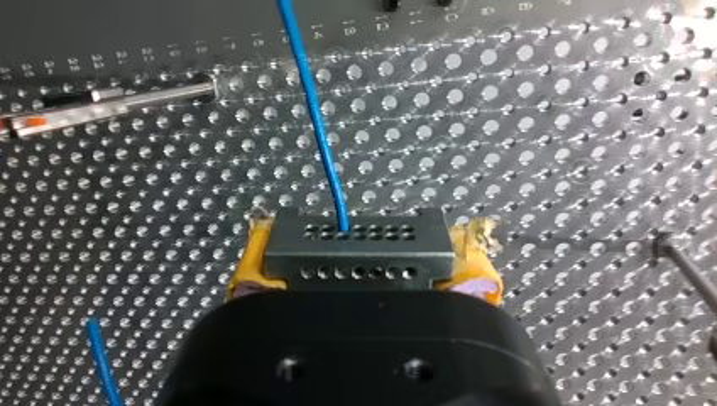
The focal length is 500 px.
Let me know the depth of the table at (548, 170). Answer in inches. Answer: 12.1 in
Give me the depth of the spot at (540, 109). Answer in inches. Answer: 11.7 in
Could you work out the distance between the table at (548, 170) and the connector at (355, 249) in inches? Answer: 8.9 in
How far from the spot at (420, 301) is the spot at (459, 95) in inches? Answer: 9.4 in
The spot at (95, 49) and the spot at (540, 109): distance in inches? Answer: 11.6 in
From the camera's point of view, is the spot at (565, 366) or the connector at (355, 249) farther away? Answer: the spot at (565, 366)
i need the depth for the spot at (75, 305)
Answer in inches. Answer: 17.0 in
